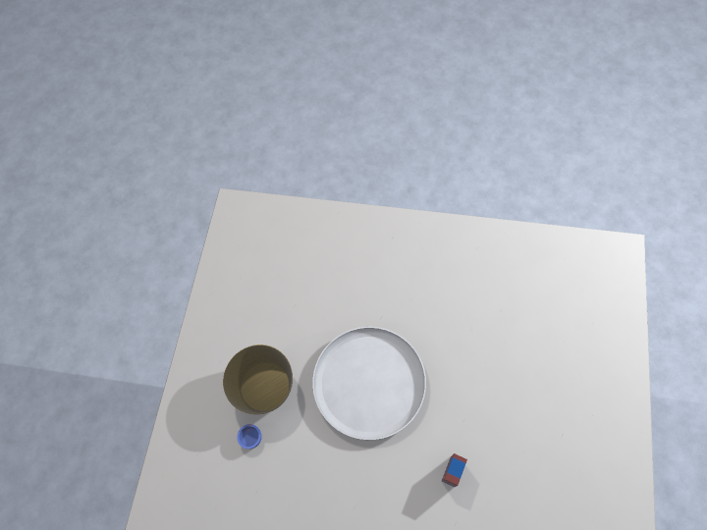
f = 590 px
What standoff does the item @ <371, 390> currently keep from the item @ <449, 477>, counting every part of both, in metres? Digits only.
0.09
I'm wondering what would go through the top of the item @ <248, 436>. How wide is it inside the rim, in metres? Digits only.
0.04
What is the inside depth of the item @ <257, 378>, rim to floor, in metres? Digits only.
0.07
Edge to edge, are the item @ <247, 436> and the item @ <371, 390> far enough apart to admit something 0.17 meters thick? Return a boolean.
false
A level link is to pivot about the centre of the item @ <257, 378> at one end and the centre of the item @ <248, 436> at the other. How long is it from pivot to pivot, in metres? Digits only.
0.09
